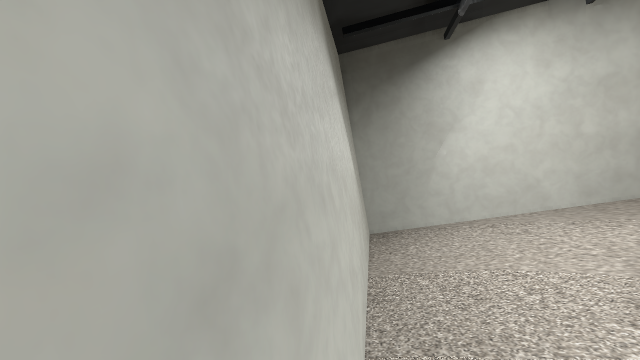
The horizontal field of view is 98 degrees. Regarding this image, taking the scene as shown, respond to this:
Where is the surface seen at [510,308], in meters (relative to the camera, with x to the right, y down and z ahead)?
(1.611, 1.087, 2.359)

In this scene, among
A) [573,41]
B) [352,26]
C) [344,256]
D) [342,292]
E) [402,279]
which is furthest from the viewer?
[573,41]

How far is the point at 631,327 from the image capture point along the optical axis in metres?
1.888

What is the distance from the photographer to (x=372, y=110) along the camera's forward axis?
237.42 inches

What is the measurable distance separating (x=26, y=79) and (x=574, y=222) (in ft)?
19.713

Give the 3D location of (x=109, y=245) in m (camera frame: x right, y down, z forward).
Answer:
(-0.225, 0.070, 0.299)

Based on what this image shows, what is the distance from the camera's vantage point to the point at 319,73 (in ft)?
7.652

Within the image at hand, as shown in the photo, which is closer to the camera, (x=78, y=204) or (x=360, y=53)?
(x=78, y=204)

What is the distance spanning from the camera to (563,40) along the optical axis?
17.512 feet

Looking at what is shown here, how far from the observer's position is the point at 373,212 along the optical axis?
6.091 meters

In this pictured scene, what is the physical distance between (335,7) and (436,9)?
1.724 meters

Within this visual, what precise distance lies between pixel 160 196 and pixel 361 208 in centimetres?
457.6

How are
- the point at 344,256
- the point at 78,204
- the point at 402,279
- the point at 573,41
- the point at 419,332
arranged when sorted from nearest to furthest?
the point at 78,204 → the point at 344,256 → the point at 419,332 → the point at 402,279 → the point at 573,41

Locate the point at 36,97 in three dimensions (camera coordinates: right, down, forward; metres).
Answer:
(-0.259, -0.075, 0.255)

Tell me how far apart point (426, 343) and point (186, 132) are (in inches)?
91.68

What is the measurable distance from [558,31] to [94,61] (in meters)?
7.484

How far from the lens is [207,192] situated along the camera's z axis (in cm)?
48.9

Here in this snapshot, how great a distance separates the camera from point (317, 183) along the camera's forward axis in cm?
145.3

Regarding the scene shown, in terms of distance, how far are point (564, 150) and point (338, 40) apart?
4875mm

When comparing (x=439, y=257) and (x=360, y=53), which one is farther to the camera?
(x=360, y=53)

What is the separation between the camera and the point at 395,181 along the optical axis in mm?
5986

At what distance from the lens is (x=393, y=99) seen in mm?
5944

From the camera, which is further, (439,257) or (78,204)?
(439,257)
